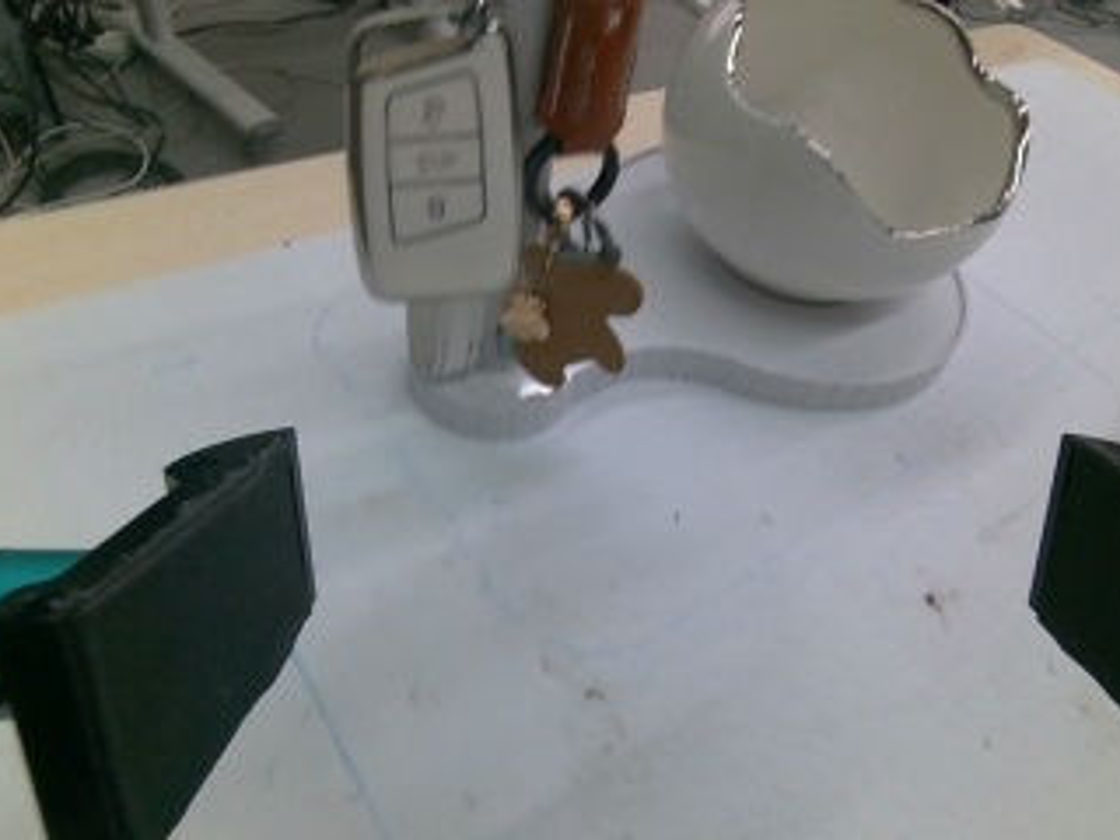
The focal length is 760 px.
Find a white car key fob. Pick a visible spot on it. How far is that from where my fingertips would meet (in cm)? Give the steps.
Where the fingertips would meet: at (664, 462), depth ~ 11.2 cm
White car key fob: at (432, 134), depth ~ 16.8 cm
Ahead = object depth - fingertip depth = 16.8 - 11.2 = 5.6 cm
Right of the fingertips ~ -4.6 cm
Down from the fingertips ~ -7.0 cm
Straight-line distance = sqrt(ahead**2 + right**2 + down**2) = sqrt(5.6**2 + (-4.6)**2 + (-7.0)**2) = 10.1 cm
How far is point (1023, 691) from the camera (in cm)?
22.1
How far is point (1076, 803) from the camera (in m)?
0.20
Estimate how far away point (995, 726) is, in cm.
21.3
